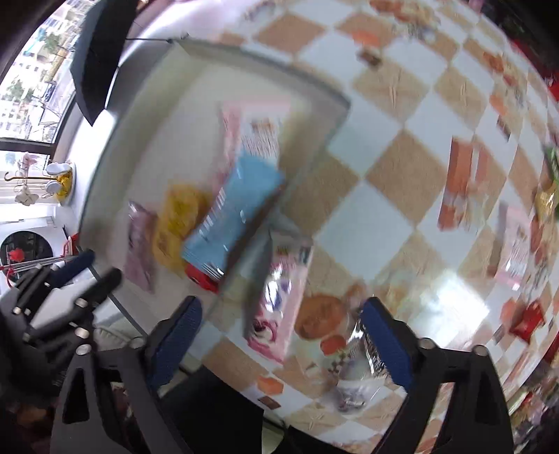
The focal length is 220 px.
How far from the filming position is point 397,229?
149 mm

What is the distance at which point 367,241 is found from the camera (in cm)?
15.5

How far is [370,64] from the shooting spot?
0.450ft

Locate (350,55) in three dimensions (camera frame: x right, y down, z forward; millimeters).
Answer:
(66, -165, 139)

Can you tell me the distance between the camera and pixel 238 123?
163mm

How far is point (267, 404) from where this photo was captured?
0.651 ft

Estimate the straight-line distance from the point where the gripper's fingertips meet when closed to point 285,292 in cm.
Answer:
3.9

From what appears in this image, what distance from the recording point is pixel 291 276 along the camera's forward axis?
0.166 meters

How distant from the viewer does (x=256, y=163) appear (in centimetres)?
15.9

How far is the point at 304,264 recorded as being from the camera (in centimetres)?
16.5

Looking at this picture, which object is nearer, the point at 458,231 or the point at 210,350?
the point at 458,231

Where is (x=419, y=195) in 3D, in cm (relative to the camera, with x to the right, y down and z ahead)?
(11.1, -3.1, 14.3)

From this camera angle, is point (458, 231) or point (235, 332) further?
point (235, 332)

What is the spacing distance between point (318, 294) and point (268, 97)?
0.172m

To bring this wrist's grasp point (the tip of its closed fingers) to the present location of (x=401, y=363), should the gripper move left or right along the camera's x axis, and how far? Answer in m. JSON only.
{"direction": "right", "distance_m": 0.043}

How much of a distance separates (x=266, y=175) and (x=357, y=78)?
0.121 meters

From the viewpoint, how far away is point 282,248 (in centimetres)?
16.5

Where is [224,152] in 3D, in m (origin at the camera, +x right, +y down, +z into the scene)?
(-0.046, -0.069, 0.170)

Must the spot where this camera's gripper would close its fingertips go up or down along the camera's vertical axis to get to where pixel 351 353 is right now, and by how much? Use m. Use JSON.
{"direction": "down", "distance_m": 0.076}

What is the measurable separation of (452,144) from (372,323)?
0.547 ft

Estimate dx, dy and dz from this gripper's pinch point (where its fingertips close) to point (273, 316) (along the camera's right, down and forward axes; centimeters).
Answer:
(-0.5, 3.2, 4.1)

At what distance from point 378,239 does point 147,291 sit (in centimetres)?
23.7

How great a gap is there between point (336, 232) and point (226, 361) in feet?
0.581

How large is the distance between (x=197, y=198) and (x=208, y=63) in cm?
14.7
